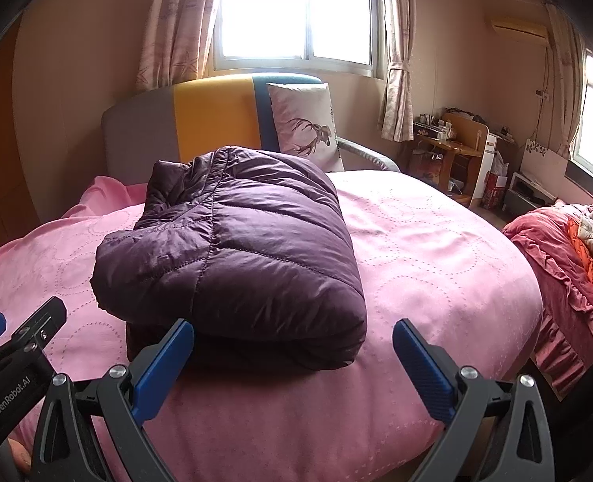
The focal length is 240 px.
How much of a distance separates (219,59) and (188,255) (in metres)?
1.711

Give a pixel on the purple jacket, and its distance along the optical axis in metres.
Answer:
(236, 243), 0.177 metres

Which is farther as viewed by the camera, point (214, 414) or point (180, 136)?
point (180, 136)

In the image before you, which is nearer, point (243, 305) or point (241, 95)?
point (243, 305)

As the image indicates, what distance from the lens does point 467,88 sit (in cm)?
198.3

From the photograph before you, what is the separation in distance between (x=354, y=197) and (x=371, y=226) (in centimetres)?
11.6

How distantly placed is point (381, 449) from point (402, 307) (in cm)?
18.0

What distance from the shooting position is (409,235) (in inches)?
17.24

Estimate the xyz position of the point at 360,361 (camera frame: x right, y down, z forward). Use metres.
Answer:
(0.066, 0.122, 0.220)

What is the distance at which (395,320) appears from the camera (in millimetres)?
267

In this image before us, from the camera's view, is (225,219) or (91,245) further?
(91,245)

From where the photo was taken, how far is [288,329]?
0.162 m

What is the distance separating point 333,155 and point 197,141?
705 mm

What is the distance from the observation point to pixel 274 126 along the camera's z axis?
3.789ft

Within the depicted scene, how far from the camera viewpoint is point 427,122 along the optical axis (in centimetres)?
199.4

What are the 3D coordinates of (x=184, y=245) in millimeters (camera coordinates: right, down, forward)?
(-83, 2, 166)

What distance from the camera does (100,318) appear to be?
0.227m

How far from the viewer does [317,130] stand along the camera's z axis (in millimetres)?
1128
